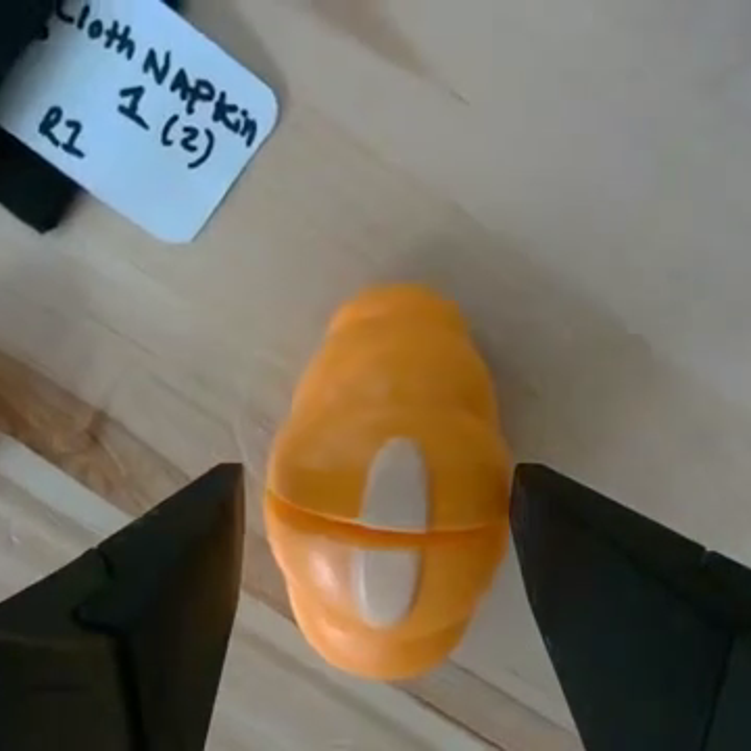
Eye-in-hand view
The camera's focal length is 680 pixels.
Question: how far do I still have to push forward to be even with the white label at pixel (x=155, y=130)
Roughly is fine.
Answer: ~0.04 m.

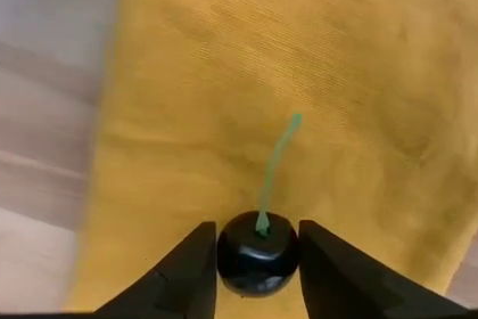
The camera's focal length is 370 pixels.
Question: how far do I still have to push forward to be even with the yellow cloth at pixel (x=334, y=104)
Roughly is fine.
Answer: ~0.01 m.

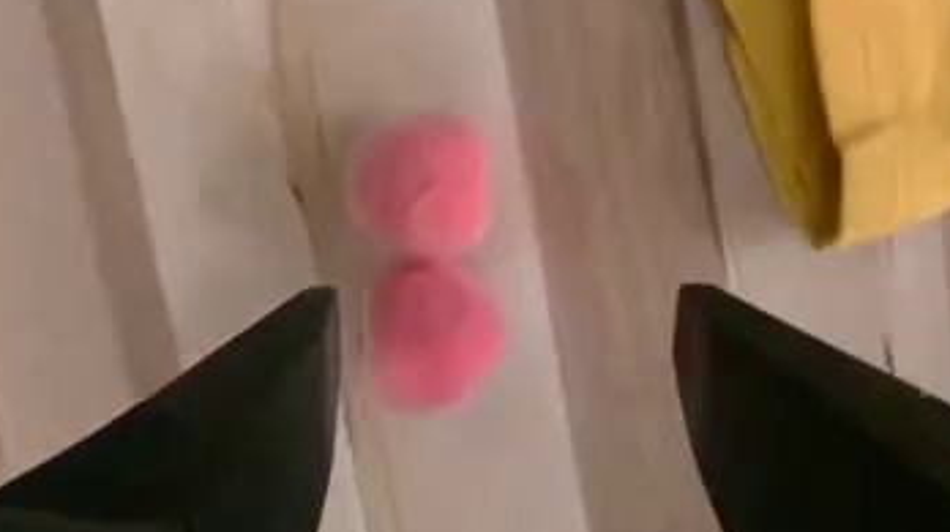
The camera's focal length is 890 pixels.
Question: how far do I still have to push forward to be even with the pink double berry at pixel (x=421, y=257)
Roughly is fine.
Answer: ~0.08 m.

